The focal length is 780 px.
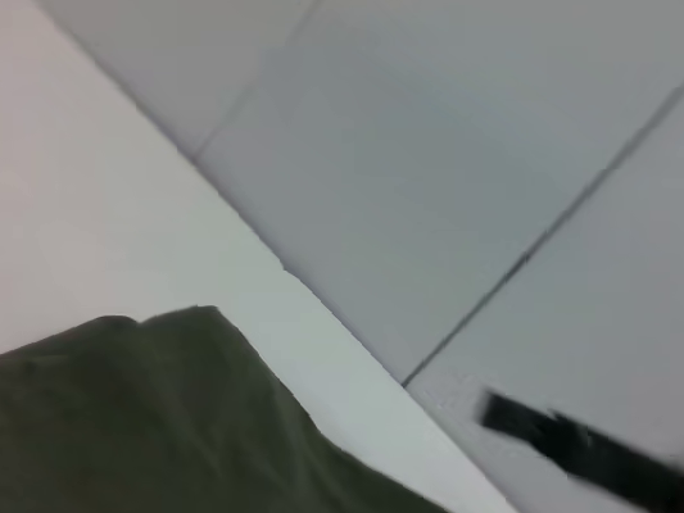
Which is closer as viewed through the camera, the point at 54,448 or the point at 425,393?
the point at 54,448

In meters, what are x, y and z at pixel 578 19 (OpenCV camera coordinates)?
(0.238, -0.239, 0.805)

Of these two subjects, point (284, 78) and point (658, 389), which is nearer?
point (658, 389)

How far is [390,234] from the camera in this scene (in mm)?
855

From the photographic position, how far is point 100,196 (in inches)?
24.96

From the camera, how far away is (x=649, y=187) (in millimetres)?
769

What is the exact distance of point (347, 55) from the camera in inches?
35.09

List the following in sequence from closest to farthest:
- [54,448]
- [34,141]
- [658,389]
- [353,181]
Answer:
[54,448] < [34,141] < [658,389] < [353,181]

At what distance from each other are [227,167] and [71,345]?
558 mm

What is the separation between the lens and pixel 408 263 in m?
0.845

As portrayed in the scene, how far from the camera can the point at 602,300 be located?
77.4cm

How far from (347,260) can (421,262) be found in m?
0.085

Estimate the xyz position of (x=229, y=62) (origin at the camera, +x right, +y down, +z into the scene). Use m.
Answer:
(-0.135, -0.233, 0.945)

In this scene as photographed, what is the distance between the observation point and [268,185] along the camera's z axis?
914 mm

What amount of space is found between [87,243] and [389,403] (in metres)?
0.343

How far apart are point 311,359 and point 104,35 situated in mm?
565

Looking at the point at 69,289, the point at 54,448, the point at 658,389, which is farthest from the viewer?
the point at 658,389

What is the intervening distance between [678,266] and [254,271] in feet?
1.336

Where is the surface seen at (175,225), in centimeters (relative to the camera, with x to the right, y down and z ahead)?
(-15.3, -2.9, 71.5)

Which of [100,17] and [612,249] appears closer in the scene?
[612,249]

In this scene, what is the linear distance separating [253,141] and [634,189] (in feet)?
1.392

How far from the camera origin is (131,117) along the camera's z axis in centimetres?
91.8

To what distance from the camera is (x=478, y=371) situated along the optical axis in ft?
2.654
